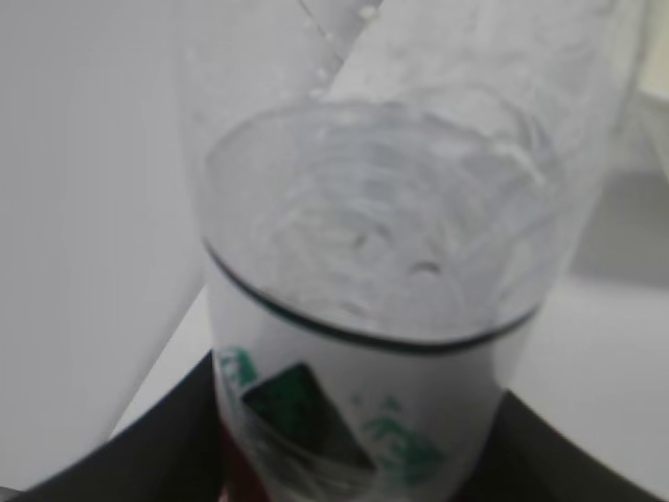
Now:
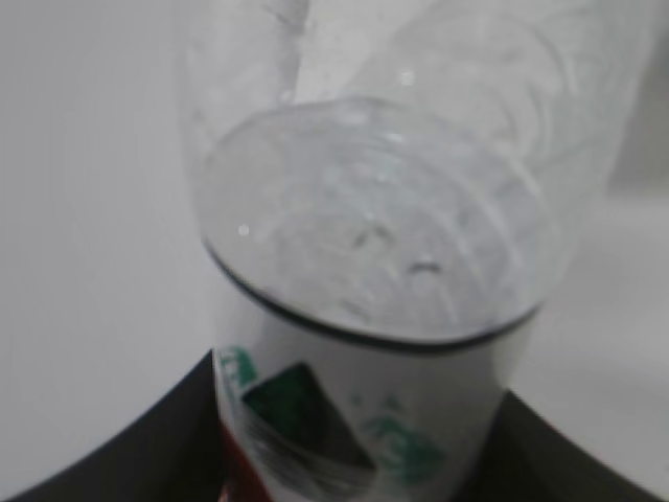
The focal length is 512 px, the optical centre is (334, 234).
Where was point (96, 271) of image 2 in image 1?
[60, 218]
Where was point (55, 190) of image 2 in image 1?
[55, 126]
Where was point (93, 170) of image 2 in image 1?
[99, 122]
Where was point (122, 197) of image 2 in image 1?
[116, 158]
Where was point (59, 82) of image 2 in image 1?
[103, 29]
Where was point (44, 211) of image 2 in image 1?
[36, 142]
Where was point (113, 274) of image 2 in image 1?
[75, 227]
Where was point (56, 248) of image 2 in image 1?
[32, 181]
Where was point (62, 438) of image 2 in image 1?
out of view
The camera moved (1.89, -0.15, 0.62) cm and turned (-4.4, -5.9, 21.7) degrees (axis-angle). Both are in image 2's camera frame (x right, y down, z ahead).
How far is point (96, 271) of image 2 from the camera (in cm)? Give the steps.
Same point in image 1: (60, 218)
Lens distortion: small
Without the rotation = (60, 218) rotated by (4.4, 5.9, -21.7) degrees = (129, 269)
Parallax in x = 129 - 96 = 33 px
Pixels from centre = 129 - 334 = -205 px
Depth = (focal length * move right - pixels from centre * move ahead) / parallax = (512 * 1.89 - (-205) * 0.62) / 33 = (967.68 - (-127.1)) / 33 = 1094.78 / 33 = 33.2 cm
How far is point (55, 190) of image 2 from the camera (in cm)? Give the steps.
Same point in image 1: (55, 126)
Lens distortion: small
Without the rotation = (55, 126) rotated by (4.4, 5.9, -21.7) degrees = (90, 190)
Parallax in x = 90 - 55 = 35 px
Pixels from centre = 90 - 334 = -244 px
Depth = (focal length * move right - pixels from centre * move ahead) / parallax = (512 * 1.89 - (-244) * 0.62) / 35 = (967.68 - (-151.28)) / 35 = 1118.96 / 35 = 32.0 cm
